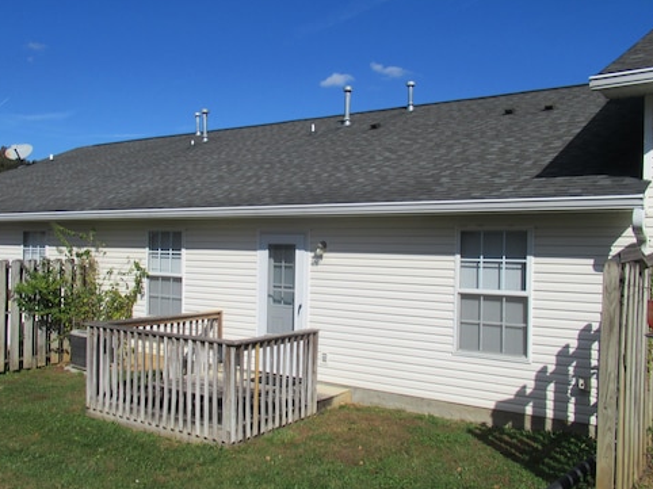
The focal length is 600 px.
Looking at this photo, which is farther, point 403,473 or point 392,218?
point 392,218

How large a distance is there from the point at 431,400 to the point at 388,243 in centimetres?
209

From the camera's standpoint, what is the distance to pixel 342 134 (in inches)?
469

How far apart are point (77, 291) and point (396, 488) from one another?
24.7 feet

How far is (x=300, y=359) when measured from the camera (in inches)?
285

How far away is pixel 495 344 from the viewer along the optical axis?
721 cm

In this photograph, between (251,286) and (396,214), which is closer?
(396,214)

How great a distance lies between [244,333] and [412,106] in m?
5.98

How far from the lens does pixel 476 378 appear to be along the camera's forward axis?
7.27 m

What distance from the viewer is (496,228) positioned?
719 cm

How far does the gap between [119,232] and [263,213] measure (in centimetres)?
384

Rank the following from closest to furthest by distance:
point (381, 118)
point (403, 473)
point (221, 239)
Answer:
point (403, 473) < point (221, 239) < point (381, 118)

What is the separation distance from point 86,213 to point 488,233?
7.23 metres

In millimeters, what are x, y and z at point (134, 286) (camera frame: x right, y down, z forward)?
(-3443, 753, 10624)

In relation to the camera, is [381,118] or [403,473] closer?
[403,473]

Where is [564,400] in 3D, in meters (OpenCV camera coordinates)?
(2.64, 1.73, 6.74)

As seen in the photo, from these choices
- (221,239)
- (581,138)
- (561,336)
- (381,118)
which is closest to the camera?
(561,336)

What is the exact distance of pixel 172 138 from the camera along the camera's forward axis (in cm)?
1608

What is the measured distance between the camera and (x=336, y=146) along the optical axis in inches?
439

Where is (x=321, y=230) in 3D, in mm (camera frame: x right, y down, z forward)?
(-70, -194, 8599)

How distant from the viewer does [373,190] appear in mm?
8122

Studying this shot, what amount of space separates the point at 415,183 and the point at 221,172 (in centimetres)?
461

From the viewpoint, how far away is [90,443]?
20.5 ft
